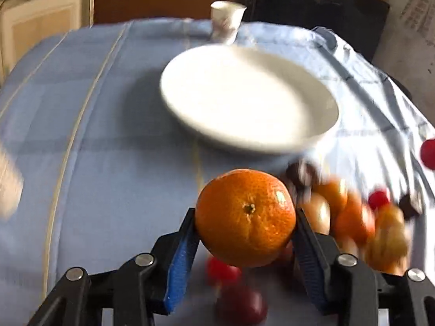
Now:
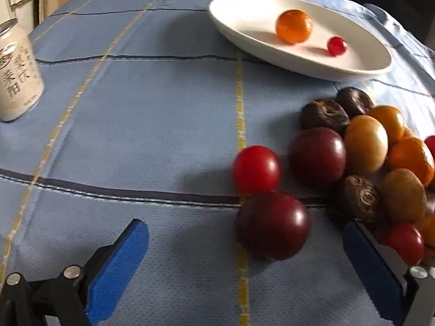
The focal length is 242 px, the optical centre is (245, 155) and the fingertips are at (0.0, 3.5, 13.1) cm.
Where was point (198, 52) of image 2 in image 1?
[157, 130]
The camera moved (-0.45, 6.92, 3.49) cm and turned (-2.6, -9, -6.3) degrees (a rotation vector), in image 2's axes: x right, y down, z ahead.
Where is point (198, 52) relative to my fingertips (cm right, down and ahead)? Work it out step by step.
Match in image 1: (157, 130)
Lens distortion: too large to triangulate
Depth by eye ≈ 25.0 cm
Right of the camera ≈ -5.3 cm
Down from the camera ≈ -11.6 cm
Offset = (right, down, depth) - fingertips = (-5.3, -11.6, 25.0) - (0.0, 3.5, 13.1) = (-5.3, -15.1, 11.9) cm
Is that point where the fingertips would close? no
